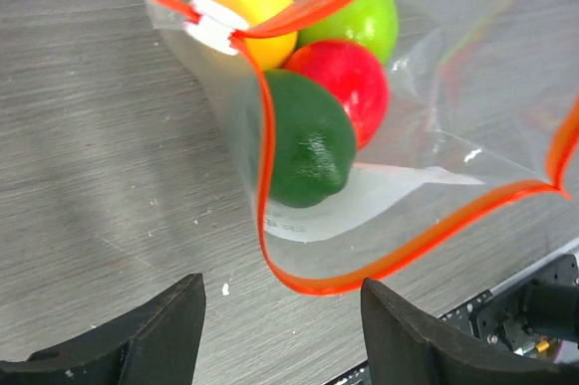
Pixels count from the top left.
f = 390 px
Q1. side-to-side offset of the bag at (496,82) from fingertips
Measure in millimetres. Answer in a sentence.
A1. The lateral shift required before the jaws line up with the bag at (496,82) is 241 mm right.

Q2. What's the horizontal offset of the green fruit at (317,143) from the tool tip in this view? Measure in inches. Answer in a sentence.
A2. For the fingers to line up with the green fruit at (317,143), the hand should shift 0.7 in right.

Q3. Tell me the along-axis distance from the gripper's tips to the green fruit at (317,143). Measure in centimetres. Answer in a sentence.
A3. Projected onto the approach axis, the distance from the fingertips to the green fruit at (317,143) comes to 8.0 cm.

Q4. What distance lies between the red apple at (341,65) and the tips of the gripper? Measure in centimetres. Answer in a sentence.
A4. Right now, the red apple at (341,65) is 16.1 cm from the gripper tips.

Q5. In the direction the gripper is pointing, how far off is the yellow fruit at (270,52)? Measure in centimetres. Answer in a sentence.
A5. In the pointing direction, the distance still to close between the jaws and the yellow fruit at (270,52) is 17.0 cm.

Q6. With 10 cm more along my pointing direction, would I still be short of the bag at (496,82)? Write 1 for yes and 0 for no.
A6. 1

